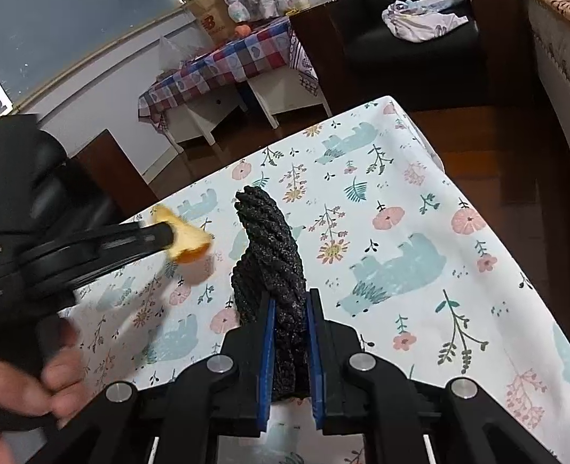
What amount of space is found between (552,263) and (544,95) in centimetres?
75.3

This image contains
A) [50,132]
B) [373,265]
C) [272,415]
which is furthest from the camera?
[50,132]

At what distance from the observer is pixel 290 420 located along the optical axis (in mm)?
145

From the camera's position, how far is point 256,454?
137 millimetres

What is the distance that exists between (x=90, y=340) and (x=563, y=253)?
873 millimetres

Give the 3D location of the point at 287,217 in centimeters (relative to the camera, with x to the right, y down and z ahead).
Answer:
(0.2, -1.2, 26.8)

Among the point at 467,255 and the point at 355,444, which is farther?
the point at 467,255

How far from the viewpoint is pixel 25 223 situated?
12.3 cm

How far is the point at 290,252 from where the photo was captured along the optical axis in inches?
5.08

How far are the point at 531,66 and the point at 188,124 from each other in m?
1.96

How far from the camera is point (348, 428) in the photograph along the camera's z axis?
6.4 centimetres

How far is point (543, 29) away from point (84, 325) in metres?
1.21

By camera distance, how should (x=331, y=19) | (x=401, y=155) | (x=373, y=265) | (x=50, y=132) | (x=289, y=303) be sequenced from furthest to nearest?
(x=50, y=132) → (x=331, y=19) → (x=401, y=155) → (x=373, y=265) → (x=289, y=303)

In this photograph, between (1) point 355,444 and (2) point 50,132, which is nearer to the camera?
(1) point 355,444

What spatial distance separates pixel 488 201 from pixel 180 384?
0.90 meters

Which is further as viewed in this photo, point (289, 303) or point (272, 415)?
point (272, 415)

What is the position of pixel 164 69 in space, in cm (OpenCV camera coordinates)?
(-81.1, -106.8, 189.1)

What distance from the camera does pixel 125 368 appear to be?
225mm

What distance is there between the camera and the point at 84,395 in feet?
0.46

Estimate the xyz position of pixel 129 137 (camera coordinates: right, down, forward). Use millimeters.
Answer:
(-1050, -629, 1979)

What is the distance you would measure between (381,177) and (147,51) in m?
2.38

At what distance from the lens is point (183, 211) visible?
0.36 meters

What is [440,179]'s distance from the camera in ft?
0.67
